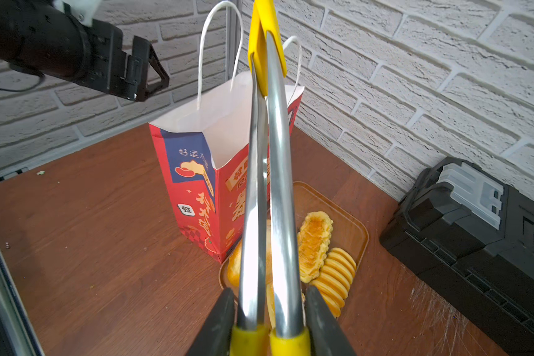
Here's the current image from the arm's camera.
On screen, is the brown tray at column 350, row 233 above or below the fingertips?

The brown tray at column 350, row 233 appears above the fingertips in the shot.

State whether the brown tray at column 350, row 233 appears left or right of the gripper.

Hmm, right.

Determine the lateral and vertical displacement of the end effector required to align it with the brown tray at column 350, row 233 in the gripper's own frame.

The gripper should go 184 mm right and 236 mm down.

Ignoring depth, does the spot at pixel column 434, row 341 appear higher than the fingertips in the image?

No.

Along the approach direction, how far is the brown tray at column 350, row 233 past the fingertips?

Approximately 332 mm.

